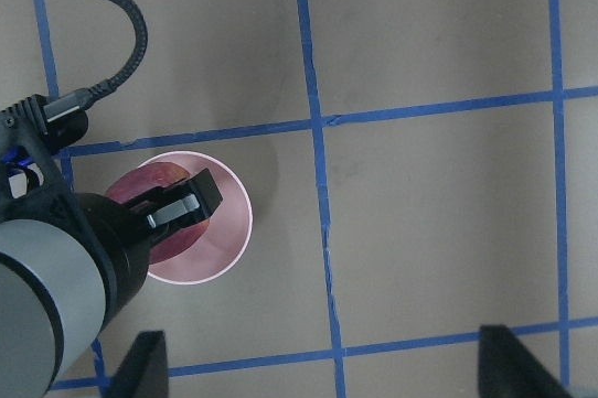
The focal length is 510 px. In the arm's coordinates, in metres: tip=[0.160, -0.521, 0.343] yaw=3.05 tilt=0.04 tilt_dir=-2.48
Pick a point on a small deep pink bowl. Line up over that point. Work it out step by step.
Small deep pink bowl: pixel (219, 248)
Going straight down, the gripper lands at: (285, 188)
Offset right in the picture ≈ -0.065 m
Offset up in the picture ≈ -0.052 m
Picture right, in the arm's axes = (cos(yaw), sin(yaw)) = (cos(3.05), sin(3.05)) = (-0.996, 0.091)
Picture up, in the arm's axes = (-sin(yaw), cos(yaw)) = (-0.091, -0.996)
Move = offset right * picture right + offset up * picture up = -0.065 * (-0.996, 0.091) + (-0.052) * (-0.091, -0.996) = (0.069, 0.046) m
Goal = tip + move = (0.160, -0.521) + (0.069, 0.046) = (0.229, -0.475) m
Length of the move = sqrt(0.069^2 + 0.046^2) = 0.083 m
Lined up before moving (within 0.02 m)? 0.083 >= 0.02, so no
